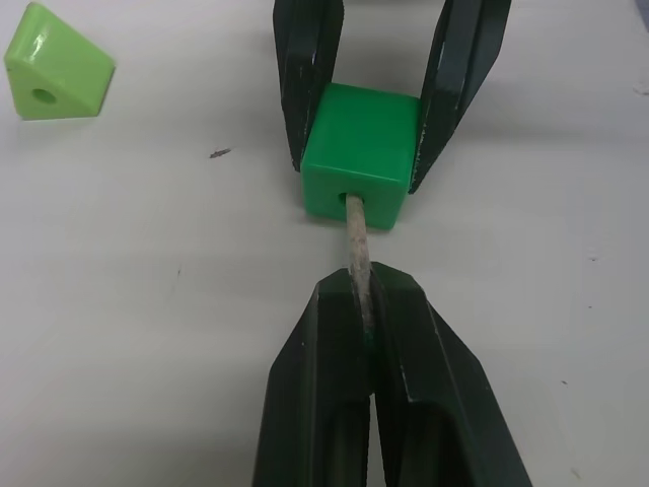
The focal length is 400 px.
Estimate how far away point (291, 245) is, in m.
0.127
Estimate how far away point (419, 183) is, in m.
0.114
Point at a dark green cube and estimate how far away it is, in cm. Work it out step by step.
Position in the image: (362, 150)
Edges: (306, 148), (411, 165)
Apparent span = sqrt((411 - 306)**2 + (165 - 148)**2) = 106 px
Real span ~ 2.9 cm
Distance = focal length * real span / apparent span = 400 * 2.9 / 106 = 10.9 cm
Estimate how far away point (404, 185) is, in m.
0.107
